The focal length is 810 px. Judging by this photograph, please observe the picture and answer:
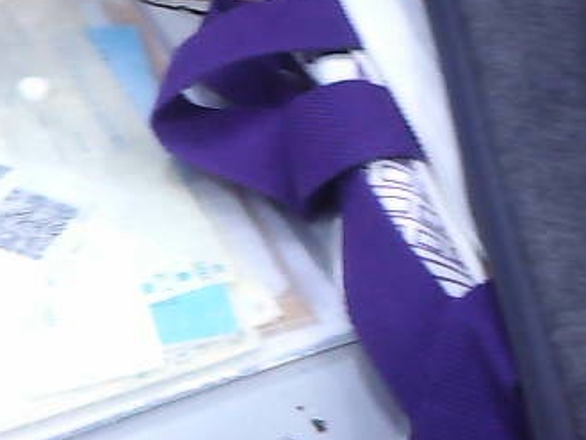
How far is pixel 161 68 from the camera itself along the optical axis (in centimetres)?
37.7

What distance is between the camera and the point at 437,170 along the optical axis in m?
0.274

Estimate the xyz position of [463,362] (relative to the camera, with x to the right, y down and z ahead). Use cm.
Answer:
(4.8, 4.0, 23.5)

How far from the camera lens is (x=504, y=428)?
0.226 meters

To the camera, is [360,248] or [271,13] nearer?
[360,248]

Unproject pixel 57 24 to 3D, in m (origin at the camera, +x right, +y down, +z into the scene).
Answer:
(-0.117, -0.097, 0.392)

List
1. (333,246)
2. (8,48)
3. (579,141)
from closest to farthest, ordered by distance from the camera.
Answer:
(579,141) → (333,246) → (8,48)

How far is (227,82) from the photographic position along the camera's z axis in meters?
0.329

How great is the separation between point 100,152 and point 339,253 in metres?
0.103

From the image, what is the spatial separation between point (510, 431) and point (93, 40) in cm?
26.6

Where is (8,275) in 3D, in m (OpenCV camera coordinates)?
(-0.094, 0.018, 0.268)

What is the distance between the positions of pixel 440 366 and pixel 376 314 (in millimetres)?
28

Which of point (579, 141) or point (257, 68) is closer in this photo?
point (579, 141)

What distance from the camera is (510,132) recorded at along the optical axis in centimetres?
26.1

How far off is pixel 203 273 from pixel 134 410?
2.10 inches

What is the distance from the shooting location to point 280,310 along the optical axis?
274 mm

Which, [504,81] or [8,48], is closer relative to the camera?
[504,81]

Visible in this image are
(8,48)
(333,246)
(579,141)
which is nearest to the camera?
(579,141)

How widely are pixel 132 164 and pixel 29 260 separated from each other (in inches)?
2.38

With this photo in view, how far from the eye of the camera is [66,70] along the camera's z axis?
1.181ft

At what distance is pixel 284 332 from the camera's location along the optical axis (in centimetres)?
26.9

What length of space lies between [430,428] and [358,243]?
6.3 centimetres

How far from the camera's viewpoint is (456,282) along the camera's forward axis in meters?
0.248
